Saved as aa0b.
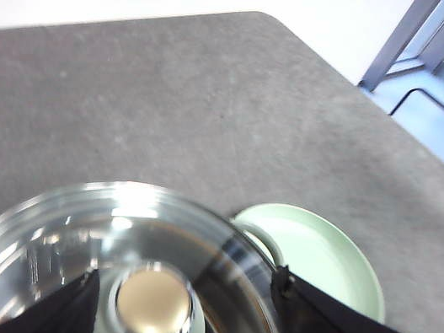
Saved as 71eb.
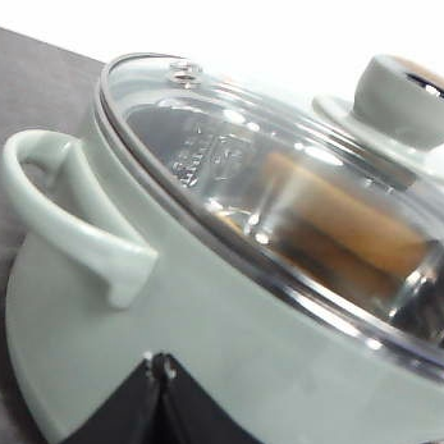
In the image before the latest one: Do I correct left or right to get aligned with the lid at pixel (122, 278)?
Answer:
left
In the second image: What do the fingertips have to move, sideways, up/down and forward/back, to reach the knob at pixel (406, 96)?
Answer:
right 97 millimeters, up 51 millimeters, forward 121 millimeters
